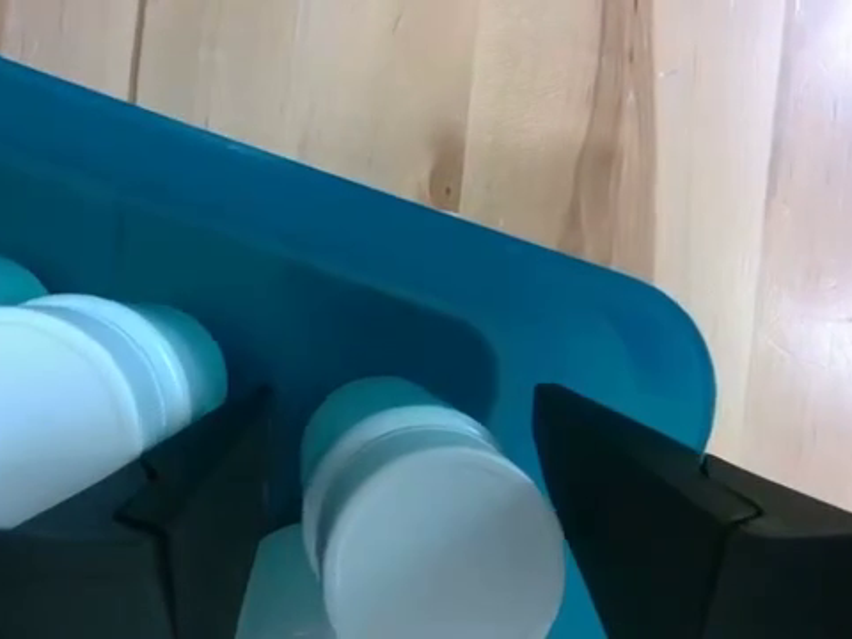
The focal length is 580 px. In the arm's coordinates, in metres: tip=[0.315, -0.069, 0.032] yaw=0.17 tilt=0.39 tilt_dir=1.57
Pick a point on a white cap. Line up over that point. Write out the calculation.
White cap: pixel (6, 407)
Going straight down, the gripper lands at: (418, 413)
Gap right in the picture ≈ -0.059 m
Gap up in the picture ≈ 0.005 m
Picture right, in the arm's axes = (cos(yaw), sin(yaw)) = (cos(0.17), sin(0.17)) = (0.986, 0.169)
Picture up, in the arm's axes = (-sin(yaw), cos(yaw)) = (-0.169, 0.986)
Move = gap right · picture right + gap up · picture up = -0.059 · (0.986, 0.169) + 0.005 · (-0.169, 0.986) = (-0.059, -0.005) m
Goal = tip + move = (0.315, -0.069) + (-0.059, -0.005) = (0.256, -0.074) m
Distance to move = √((-0.059)² + (-0.005)²) = 0.059 m
Lined up before moving (within 0.02 m)? 0.059 ≥ 0.02, so no
